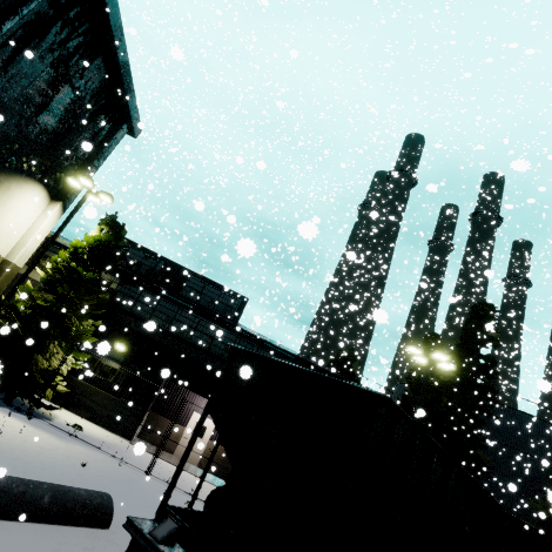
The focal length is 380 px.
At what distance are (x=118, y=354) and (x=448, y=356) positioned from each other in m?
17.4

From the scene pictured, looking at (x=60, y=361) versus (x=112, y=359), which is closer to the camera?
(x=60, y=361)

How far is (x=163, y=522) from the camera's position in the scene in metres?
5.72

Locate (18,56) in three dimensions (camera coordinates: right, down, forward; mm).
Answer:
(-9492, -8054, 12639)

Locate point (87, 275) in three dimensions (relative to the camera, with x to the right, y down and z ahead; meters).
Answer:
(-8.93, -0.10, 17.42)

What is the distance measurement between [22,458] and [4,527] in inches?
164

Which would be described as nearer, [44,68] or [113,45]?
[44,68]

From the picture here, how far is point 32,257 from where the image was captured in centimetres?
2165

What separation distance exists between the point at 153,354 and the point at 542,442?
2980 cm

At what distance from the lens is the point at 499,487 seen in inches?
1272

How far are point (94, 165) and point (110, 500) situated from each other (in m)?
17.2

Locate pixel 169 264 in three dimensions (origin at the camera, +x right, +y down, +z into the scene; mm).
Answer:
(-7553, -896, 26183)

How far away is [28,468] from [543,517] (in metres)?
13.3

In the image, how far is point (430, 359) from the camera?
65.7 feet

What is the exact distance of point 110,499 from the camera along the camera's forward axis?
9701 millimetres

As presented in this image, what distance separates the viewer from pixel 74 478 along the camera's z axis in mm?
11401

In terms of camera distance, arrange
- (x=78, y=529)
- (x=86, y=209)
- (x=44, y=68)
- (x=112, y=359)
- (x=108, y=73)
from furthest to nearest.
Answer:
1. (x=112, y=359)
2. (x=108, y=73)
3. (x=44, y=68)
4. (x=78, y=529)
5. (x=86, y=209)

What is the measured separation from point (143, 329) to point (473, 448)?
2655 cm

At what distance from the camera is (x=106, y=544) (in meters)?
8.67

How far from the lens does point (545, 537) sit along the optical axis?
1556cm

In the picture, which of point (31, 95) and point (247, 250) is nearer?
point (247, 250)

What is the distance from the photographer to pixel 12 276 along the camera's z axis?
18.5 m

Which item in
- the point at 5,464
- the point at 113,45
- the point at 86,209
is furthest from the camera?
the point at 113,45
